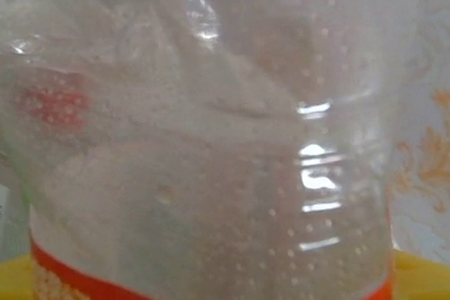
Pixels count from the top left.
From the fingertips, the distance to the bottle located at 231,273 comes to 43 mm.
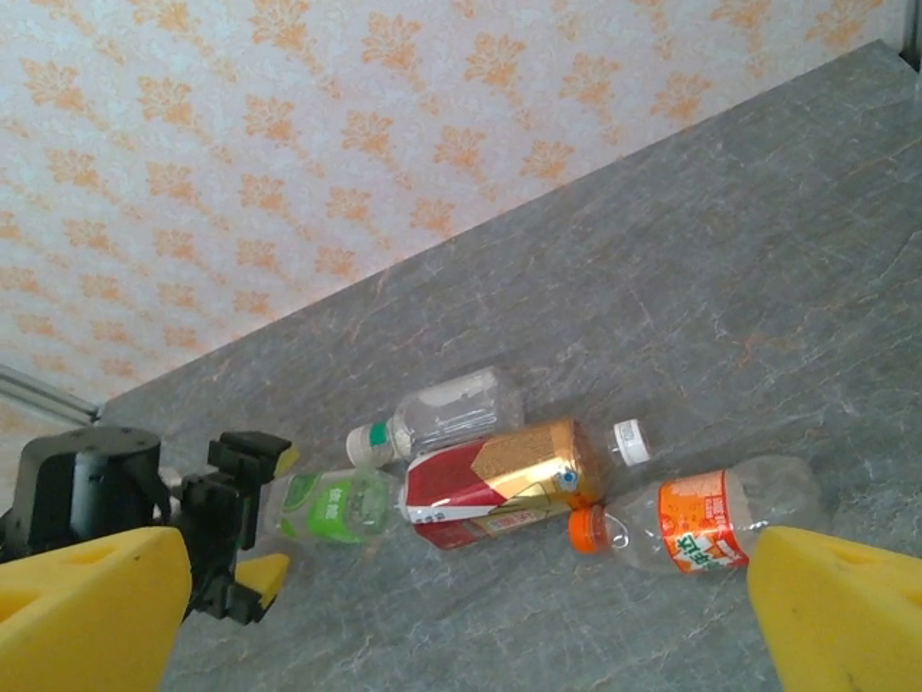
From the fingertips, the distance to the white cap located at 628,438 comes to 315 mm.
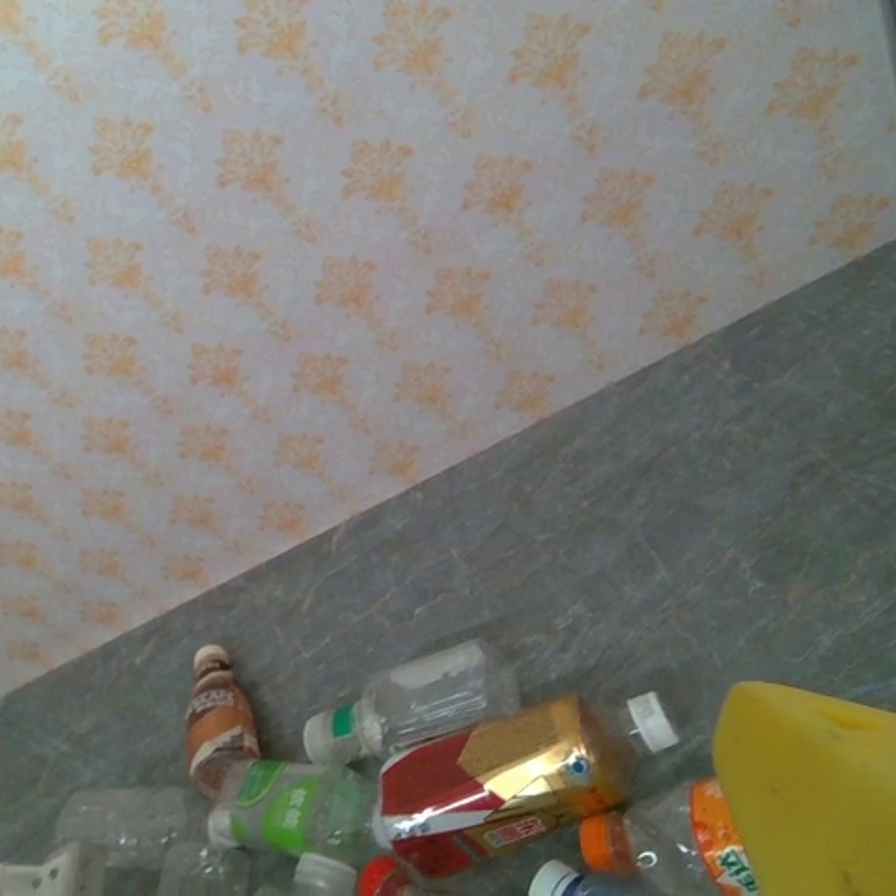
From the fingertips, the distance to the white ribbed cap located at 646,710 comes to 381 mm.
